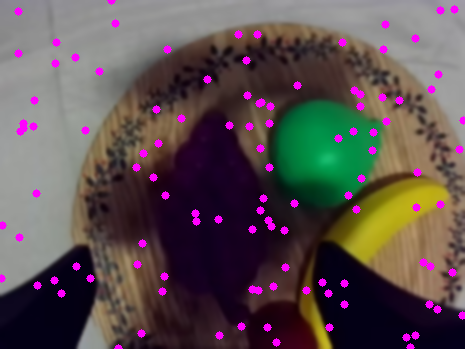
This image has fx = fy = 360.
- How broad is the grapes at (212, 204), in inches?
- approximately 2.5 in
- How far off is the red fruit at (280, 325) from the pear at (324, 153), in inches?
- approximately 4.4 in
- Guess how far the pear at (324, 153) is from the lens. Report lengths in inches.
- approximately 7.6 in
